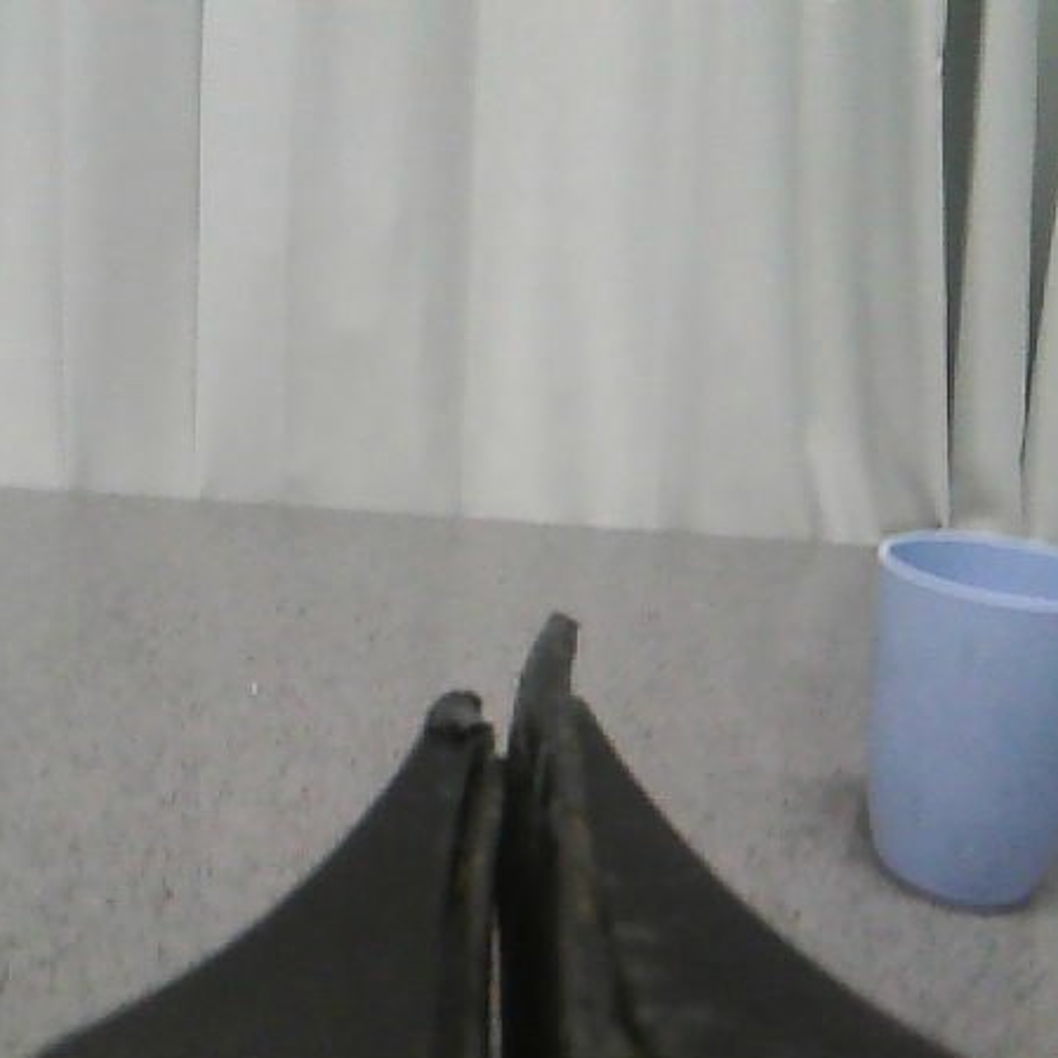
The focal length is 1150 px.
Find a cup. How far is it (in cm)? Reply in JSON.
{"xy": [990, 715], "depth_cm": 35.3}
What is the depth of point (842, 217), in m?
0.750
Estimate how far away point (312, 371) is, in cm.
77.7
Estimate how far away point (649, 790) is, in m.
0.440
